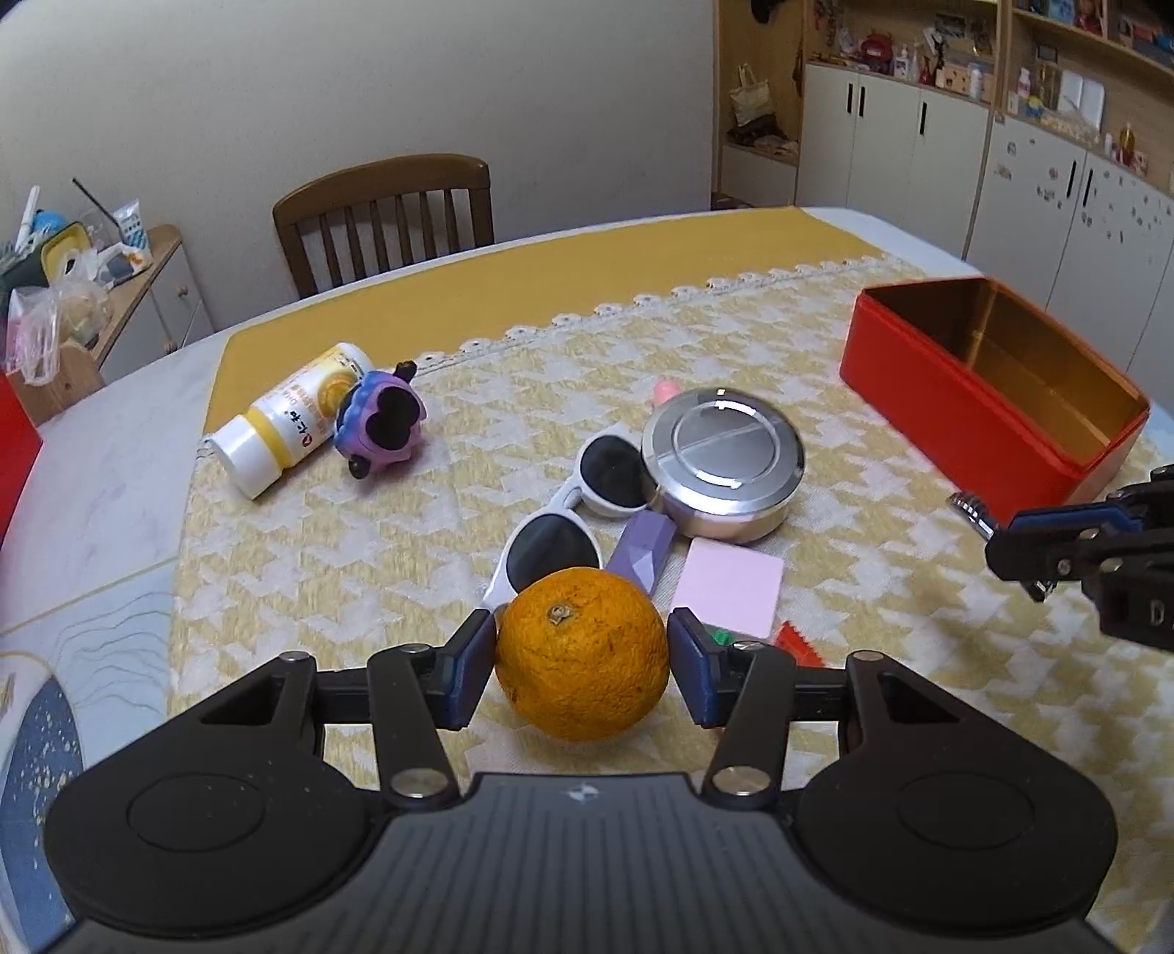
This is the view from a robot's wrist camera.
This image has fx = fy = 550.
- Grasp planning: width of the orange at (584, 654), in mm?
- I'd estimate 49 millimetres.
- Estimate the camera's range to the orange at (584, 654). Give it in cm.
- I'd estimate 13.7 centimetres.
